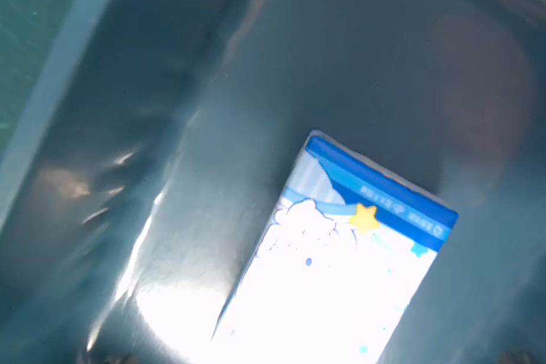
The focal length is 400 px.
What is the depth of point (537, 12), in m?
0.14
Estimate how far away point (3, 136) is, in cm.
14.4
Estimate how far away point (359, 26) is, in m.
0.14
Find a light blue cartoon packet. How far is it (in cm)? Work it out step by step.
Location: (356, 233)
Endpoints: (257, 246), (397, 324)
Apparent size = √((397 − 257)² + (324 − 246)²) = 160 px
Actual size ≈ 5.1 cm
Distance from the camera = focal length × actual size / apparent size = 400 × 5.1 / 160 = 12.7 cm
